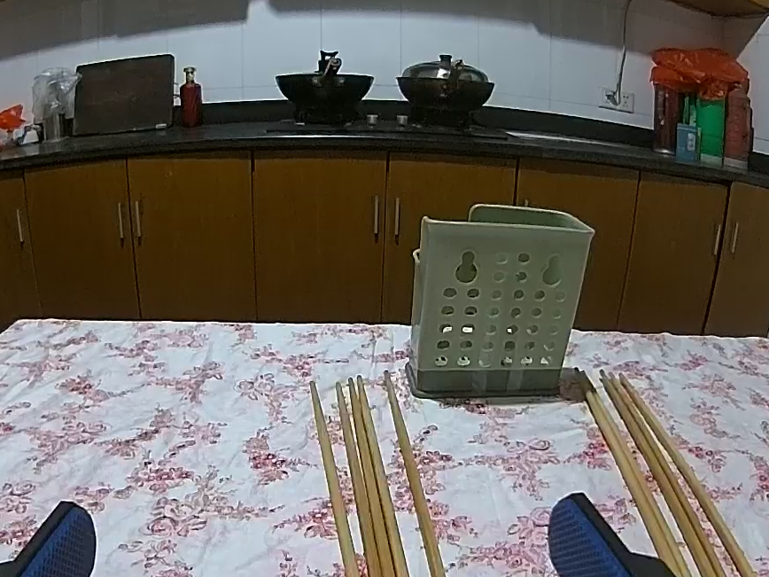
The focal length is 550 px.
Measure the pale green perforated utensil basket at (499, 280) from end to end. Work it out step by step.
True size ≈ 15.3 cm
Opposite edges: (496, 395), (505, 205)
Apparent size = √((505 − 496)² + (395 − 205)²) = 190 px
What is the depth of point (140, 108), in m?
1.846
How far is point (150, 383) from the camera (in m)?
0.440
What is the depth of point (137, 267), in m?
1.588
